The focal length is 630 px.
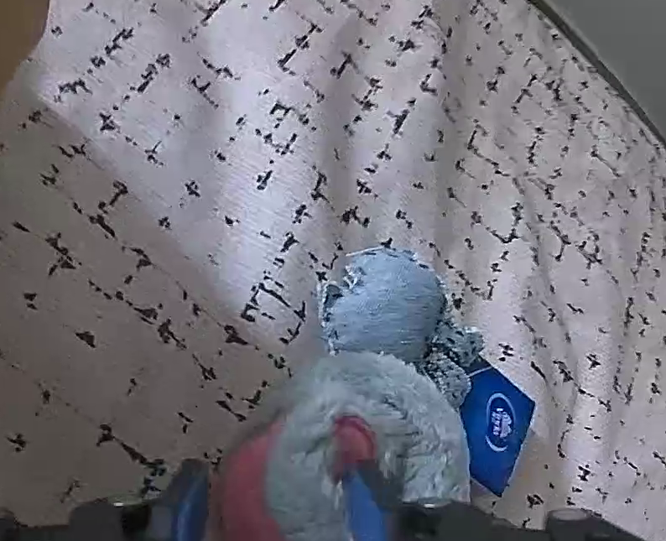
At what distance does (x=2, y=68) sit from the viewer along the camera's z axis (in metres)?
0.17

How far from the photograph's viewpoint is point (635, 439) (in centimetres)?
33.0

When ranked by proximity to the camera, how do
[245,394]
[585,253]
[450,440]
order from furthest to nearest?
[585,253], [245,394], [450,440]

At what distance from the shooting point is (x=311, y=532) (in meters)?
0.15

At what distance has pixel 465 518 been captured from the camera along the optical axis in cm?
9.4

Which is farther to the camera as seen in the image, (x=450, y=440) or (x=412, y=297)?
(x=412, y=297)

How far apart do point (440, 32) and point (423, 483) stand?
26.8 cm

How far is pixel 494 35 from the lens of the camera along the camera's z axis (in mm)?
381

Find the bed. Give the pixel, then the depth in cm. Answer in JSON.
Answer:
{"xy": [289, 84], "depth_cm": 27.0}

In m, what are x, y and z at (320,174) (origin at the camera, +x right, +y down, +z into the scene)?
(-0.005, -0.041, 0.262)

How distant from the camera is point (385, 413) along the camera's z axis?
0.17 metres

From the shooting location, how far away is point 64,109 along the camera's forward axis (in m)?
0.21

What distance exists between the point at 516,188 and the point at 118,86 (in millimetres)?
219

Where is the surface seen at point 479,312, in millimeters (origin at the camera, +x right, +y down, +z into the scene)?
(71, 19, 296)

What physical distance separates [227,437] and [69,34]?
0.17 meters

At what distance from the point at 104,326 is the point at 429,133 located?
191 mm

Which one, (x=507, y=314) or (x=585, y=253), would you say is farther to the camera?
(x=585, y=253)

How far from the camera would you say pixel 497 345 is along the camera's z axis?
294mm
